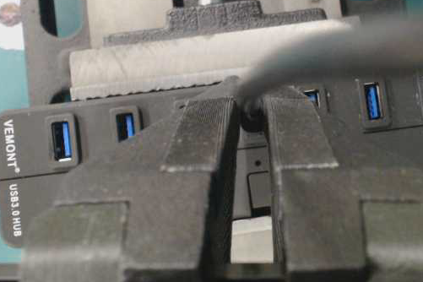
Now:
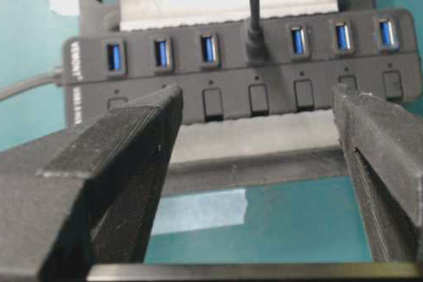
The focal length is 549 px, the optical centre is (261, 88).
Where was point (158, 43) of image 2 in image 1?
[122, 117]
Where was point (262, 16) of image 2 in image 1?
[262, 76]
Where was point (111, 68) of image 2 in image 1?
[60, 154]
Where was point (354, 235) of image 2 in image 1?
out of view
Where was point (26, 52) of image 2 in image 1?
out of view
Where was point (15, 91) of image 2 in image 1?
out of view
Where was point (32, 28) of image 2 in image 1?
out of view
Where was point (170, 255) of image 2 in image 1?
out of view
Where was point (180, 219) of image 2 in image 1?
out of view
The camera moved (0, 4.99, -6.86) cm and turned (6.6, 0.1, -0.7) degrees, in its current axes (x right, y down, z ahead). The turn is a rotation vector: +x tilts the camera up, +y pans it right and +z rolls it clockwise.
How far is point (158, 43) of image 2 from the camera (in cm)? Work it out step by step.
Same point in image 1: (122, 117)
Lens distortion: small
Corrected for the turn = (122, 117) rotated by (-6.6, -0.1, 0.7) degrees = (118, 179)
Disparity in y = 179 - 43 = 136 px
Pixels from centre = 179 - 88 = 91 px
Depth = (focal length * move down - pixels from centre * move ahead) / disparity = (549 * 4.99 - 91 * (-6.86)) / 136 = (2739.51 - (-624.26)) / 136 = 3363.77 / 136 = 24.7 cm
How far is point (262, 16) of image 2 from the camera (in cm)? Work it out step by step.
Same point in image 1: (262, 76)
Lens distortion: small
Corrected for the turn = (262, 76) rotated by (-6.6, -0.1, 0.7) degrees = (261, 139)
Disparity in y = 139 - 16 = 123 px
Pixels from centre = 139 - 88 = 51 px
Depth = (focal length * move down - pixels from centre * move ahead) / disparity = (549 * 4.99 - 51 * (-6.86)) / 123 = (2739.51 - (-349.86)) / 123 = 3089.37 / 123 = 25.1 cm
